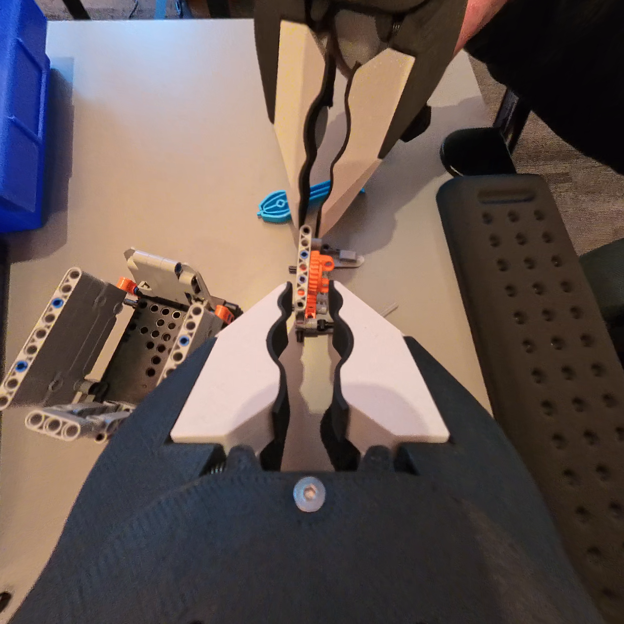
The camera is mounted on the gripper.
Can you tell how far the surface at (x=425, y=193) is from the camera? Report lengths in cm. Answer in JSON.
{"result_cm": 24.5}

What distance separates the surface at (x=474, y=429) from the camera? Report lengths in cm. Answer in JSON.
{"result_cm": 6.4}

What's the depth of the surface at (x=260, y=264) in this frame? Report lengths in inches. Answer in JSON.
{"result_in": 8.6}

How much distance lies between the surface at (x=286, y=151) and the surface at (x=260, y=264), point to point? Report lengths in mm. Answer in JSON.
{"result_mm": 89}

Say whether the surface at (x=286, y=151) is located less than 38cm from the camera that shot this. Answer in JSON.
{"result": true}

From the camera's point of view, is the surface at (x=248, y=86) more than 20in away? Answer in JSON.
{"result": false}

